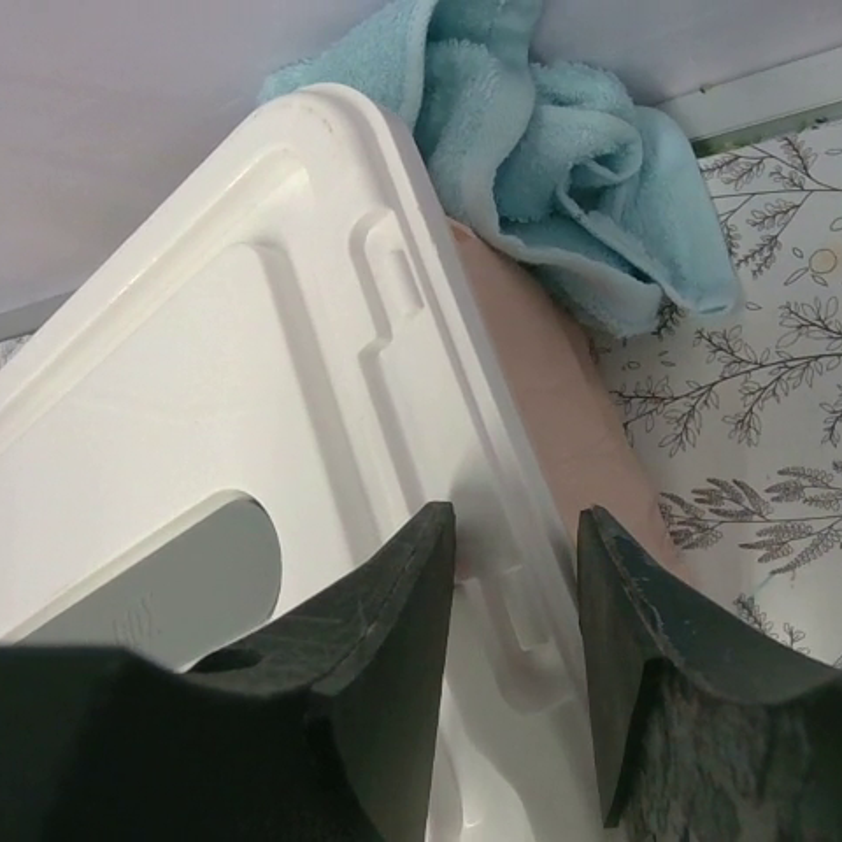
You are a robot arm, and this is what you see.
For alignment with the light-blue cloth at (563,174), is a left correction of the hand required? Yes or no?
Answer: no
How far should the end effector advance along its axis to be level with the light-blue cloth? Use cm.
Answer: 16.8 cm
